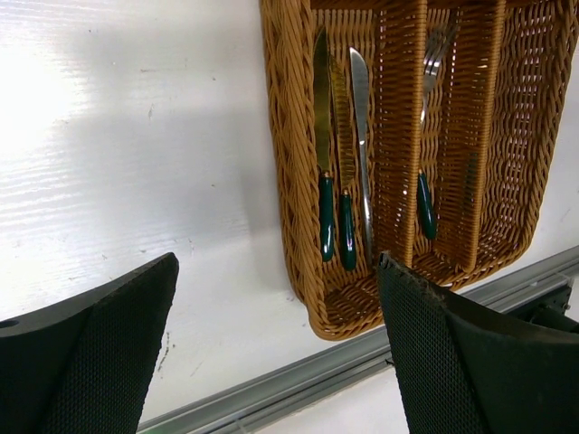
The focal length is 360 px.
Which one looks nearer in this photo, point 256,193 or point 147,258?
point 147,258

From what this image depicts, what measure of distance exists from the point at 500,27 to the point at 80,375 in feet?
1.14

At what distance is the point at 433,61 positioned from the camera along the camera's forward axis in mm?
315

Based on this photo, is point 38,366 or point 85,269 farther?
point 85,269

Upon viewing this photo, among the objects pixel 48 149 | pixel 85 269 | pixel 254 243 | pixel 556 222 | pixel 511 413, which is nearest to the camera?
pixel 511 413

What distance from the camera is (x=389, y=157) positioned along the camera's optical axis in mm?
306

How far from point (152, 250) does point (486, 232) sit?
37.5cm

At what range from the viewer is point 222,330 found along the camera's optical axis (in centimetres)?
32.3

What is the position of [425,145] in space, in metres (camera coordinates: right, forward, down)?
(0.135, 0.350, -0.074)

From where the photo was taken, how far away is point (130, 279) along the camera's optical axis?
11.2 cm

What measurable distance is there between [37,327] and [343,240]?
0.28m

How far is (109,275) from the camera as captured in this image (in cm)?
26.1

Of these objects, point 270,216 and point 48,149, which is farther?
point 270,216

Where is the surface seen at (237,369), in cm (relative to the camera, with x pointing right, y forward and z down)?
(-5.1, 34.6, 14.6)

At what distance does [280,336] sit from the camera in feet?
1.17

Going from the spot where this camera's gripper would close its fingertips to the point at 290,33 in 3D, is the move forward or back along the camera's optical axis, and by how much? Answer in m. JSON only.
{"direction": "forward", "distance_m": 0.055}

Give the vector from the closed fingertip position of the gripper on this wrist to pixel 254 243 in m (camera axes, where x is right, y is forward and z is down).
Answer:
(-0.024, 0.159, 0.004)

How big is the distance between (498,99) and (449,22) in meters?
0.11

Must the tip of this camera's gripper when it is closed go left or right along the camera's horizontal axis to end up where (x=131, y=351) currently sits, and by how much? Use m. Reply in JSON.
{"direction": "left", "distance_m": 0.042}

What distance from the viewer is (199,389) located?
1.094ft

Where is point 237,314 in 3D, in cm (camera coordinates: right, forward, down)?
(-4.8, 32.5, 8.6)

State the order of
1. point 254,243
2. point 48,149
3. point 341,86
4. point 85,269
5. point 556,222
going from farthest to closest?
point 556,222, point 254,243, point 341,86, point 85,269, point 48,149

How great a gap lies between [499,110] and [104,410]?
1.429 ft

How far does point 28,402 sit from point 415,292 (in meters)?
0.09

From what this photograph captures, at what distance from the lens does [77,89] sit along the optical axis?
215mm

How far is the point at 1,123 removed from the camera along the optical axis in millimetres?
204

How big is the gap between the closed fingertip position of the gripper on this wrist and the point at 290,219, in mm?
142
